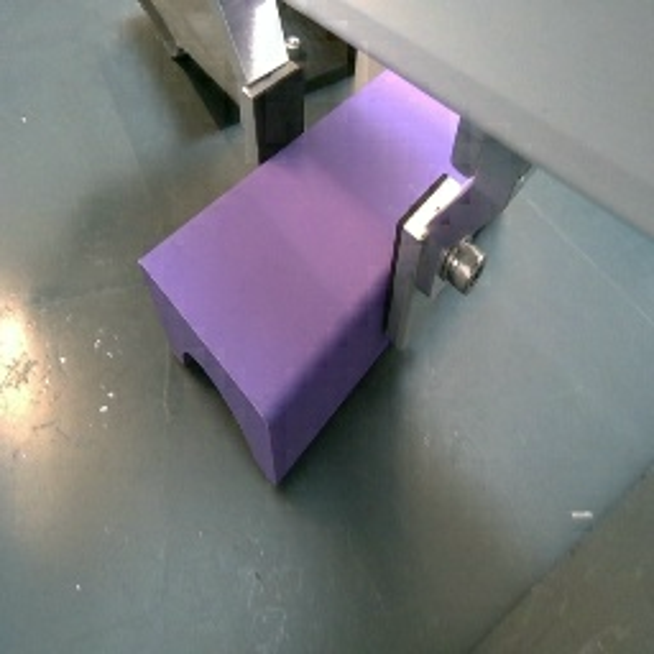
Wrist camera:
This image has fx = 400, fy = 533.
**Question:** Give me the range from the camera to the spot at [310, 277].
1: 0.12 meters
2: 0.06 meters
**Answer:** 1

**Question:** Give me the range from the camera to the spot at [399, 570].
1: 0.06 meters
2: 0.23 meters
3: 0.45 meters
4: 0.12 meters
**Answer:** 4

**Question:** Give me the range from the camera to the spot at [83, 269].
1: 0.17 meters
2: 0.06 meters
3: 0.10 meters
**Answer:** 1

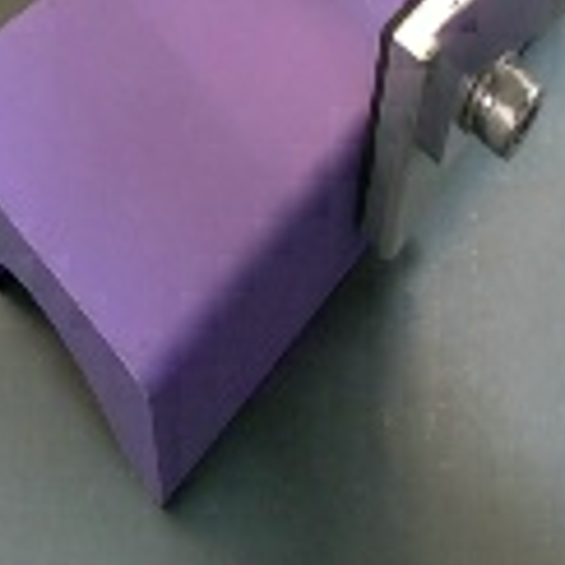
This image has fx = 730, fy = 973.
**Question:** Give me the range from the camera to the spot at [284, 502].
1: 0.03 meters
2: 0.07 meters
3: 0.13 meters
4: 0.25 meters
**Answer:** 3

**Question:** Give me the range from the camera to the spot at [558, 150].
1: 0.27 meters
2: 0.17 meters
**Answer:** 2

**Question:** Give me the range from the camera to the spot at [164, 516].
1: 0.12 meters
2: 0.08 meters
**Answer:** 1

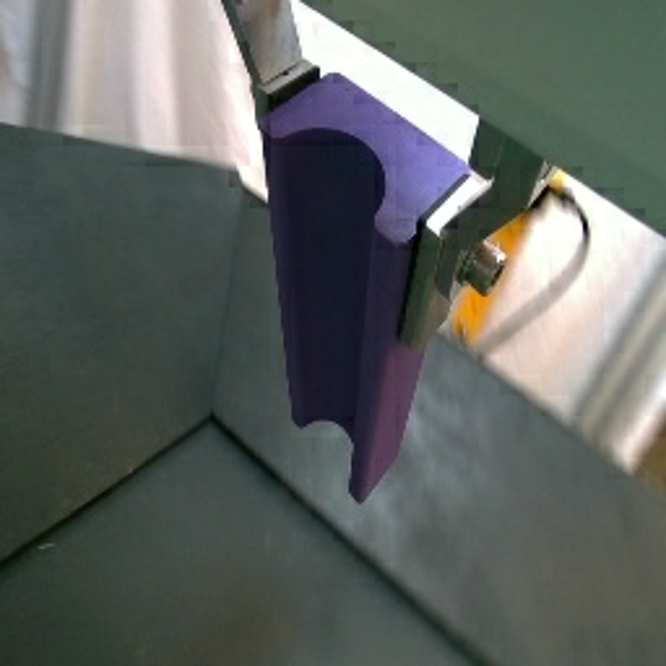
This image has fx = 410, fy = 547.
**Question:** Give me the range from the camera to the spot at [459, 558].
1: 0.54 meters
2: 0.76 meters
3: 0.38 meters
**Answer:** 3

**Question:** Give me the range from the camera to the spot at [232, 448].
1: 0.41 meters
2: 0.28 meters
3: 0.60 meters
4: 0.88 meters
**Answer:** 1

**Question:** Give me the range from the camera to the spot at [508, 297].
1: 0.92 meters
2: 0.52 meters
3: 0.29 meters
**Answer:** 2

